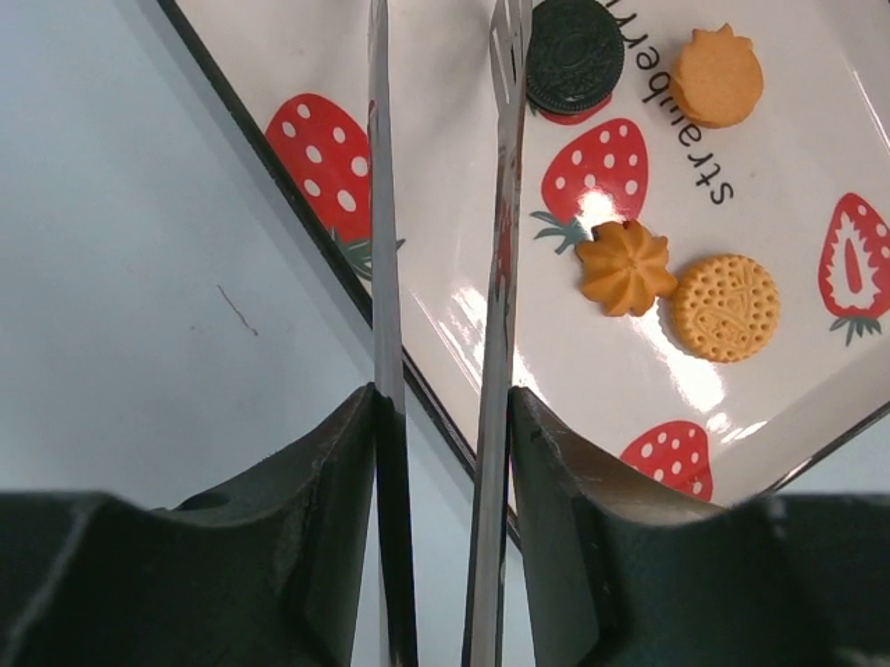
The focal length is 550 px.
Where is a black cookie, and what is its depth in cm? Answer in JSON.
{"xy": [576, 49], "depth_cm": 21.9}
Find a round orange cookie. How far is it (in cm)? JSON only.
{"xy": [725, 305], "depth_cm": 23.6}
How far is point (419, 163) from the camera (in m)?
0.225
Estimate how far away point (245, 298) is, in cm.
22.4
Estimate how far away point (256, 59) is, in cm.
21.2
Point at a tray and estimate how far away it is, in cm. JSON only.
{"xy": [786, 191], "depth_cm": 24.7}
